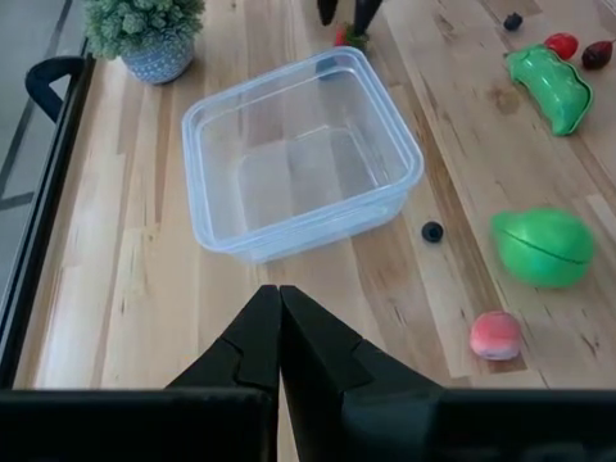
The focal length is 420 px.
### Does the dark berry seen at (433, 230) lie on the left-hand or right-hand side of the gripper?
right

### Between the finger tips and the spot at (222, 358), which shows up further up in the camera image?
the finger tips

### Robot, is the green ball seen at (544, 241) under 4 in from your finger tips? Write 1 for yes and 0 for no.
0

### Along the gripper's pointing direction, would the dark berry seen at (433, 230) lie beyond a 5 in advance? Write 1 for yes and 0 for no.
1

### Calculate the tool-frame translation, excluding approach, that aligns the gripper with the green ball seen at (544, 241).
right by 6.5 in, down by 1.2 in

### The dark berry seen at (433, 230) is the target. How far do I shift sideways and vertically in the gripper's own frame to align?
right by 5.0 in, down by 1.8 in

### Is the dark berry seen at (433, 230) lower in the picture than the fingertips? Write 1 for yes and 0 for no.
0

